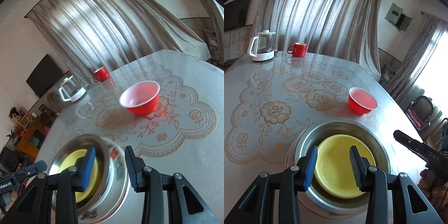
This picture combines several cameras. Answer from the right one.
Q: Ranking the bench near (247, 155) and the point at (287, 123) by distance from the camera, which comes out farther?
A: The point at (287, 123).
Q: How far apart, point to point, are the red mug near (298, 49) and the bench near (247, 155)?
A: Roughly 61.0 cm.
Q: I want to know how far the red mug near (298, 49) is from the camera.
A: Roughly 53.6 cm.
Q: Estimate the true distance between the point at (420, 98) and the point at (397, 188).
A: Roughly 228.7 cm.
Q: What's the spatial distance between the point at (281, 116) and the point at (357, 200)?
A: Roughly 25.2 cm.
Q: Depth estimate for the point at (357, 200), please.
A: Roughly 11.9 cm.
